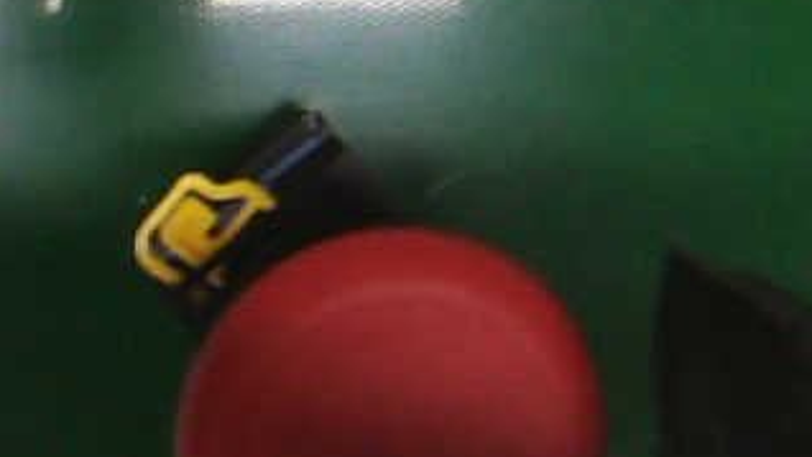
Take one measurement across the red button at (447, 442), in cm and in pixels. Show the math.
Physical size ≈ 4.5 cm
Edges: (177, 442), (603, 442)
Size in pixels = 603 - 177 = 426 px
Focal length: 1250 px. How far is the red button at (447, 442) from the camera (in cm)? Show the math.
Depth = focal length × physical size / size in pixels = 1250 × 4.5 / 426 = 13.2 cm
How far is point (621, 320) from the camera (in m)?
0.19
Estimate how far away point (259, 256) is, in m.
0.17
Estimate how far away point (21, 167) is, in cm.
17.9
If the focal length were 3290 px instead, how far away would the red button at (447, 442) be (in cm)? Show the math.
Depth = focal length × physical size / size in pixels = 3290 × 4.5 / 426 = 34.8 cm
